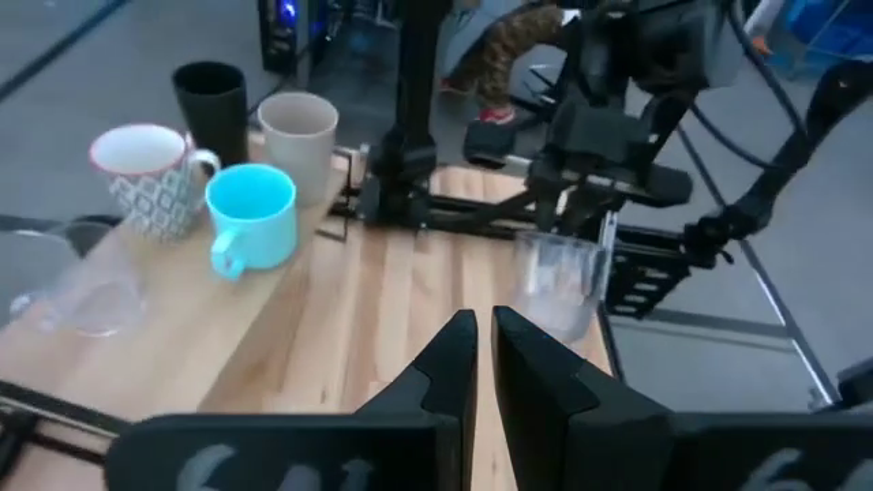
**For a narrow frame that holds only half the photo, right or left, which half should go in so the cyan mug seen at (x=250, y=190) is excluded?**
right

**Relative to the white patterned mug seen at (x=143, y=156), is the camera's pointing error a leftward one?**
no

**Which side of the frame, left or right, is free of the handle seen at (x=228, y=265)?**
right

